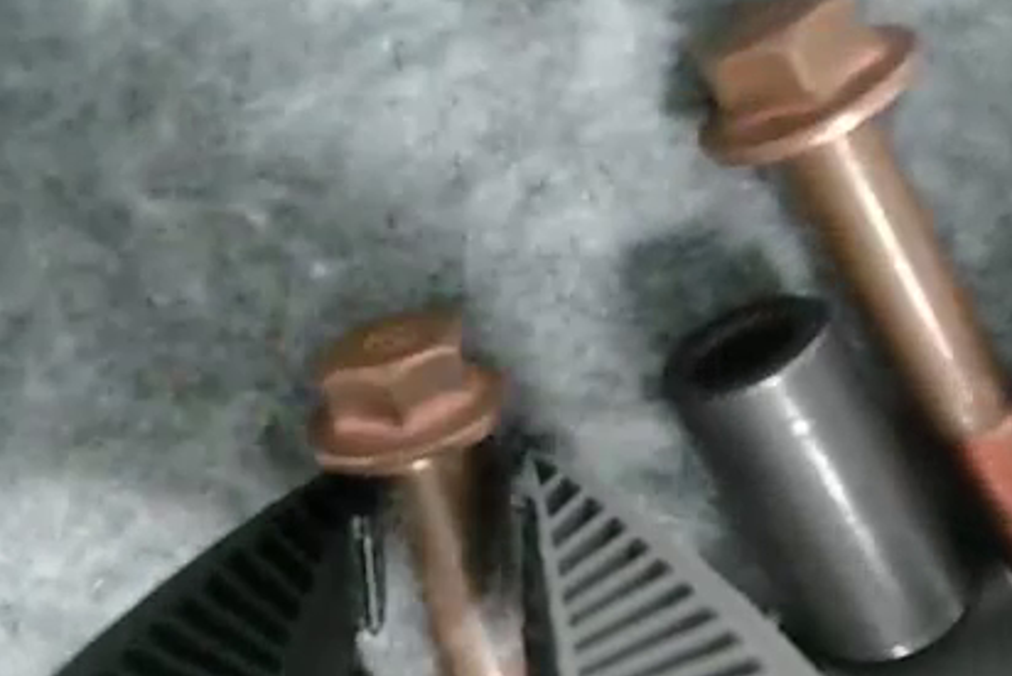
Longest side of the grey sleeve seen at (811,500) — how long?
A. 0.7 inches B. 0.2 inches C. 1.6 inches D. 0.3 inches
C

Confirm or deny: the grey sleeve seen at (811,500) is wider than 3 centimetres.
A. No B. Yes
A

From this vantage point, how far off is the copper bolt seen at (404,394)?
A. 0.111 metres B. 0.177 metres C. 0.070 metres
A

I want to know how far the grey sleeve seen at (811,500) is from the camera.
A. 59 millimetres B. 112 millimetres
B

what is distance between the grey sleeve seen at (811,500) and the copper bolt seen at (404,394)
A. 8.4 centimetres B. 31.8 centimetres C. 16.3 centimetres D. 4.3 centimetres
D

